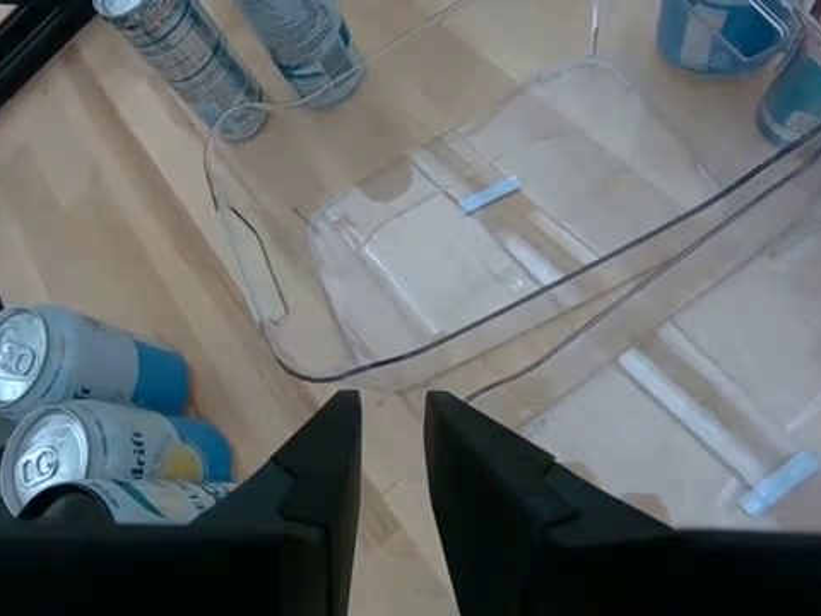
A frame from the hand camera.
Is the list [the lemon can at (86, 438), the blue soda can at (808, 86)] already sorted by image x from smallest to largest, with x growing rightward?
Yes.
If the image is turned a quarter turn clockwise, does the blue soda can at (808, 86) end up lower or higher than the lemon can at (86, 438)?
Lower.
